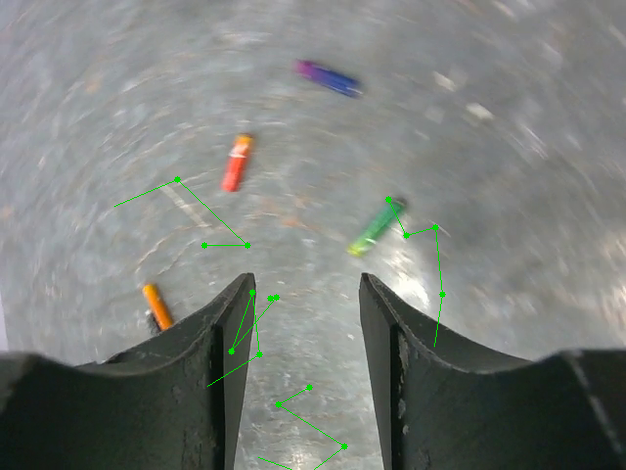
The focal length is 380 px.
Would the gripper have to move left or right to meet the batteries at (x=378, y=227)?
right
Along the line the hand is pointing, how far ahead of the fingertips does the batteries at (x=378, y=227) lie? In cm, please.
7.3 centimetres
